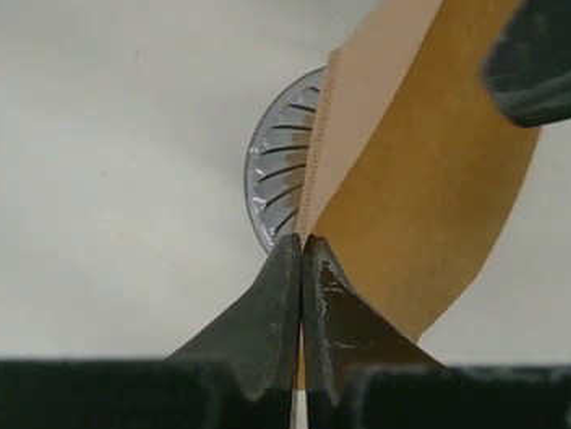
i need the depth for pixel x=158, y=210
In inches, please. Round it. I'd estimate 21 in.
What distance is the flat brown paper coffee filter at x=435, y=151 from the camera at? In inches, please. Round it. The flat brown paper coffee filter at x=435, y=151 sits about 5 in away.
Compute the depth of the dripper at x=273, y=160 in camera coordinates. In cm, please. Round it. Around 32 cm.
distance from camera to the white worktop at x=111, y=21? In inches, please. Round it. Looks like 21 in.
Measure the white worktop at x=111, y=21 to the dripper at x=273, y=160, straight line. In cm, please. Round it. Close to 29 cm.
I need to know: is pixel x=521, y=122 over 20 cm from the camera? no
